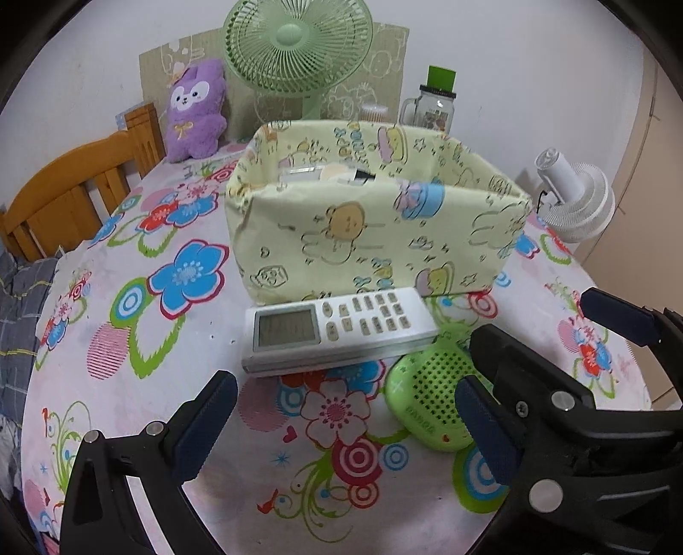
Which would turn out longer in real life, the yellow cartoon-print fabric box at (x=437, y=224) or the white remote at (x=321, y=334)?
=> yellow cartoon-print fabric box
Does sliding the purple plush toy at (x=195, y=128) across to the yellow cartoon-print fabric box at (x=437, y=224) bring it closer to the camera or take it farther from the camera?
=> closer
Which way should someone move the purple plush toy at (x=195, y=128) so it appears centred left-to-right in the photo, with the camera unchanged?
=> right
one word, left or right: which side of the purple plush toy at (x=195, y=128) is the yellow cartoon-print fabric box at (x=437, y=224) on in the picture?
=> right
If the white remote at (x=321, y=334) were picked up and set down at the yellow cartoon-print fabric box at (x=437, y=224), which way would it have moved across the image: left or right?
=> right
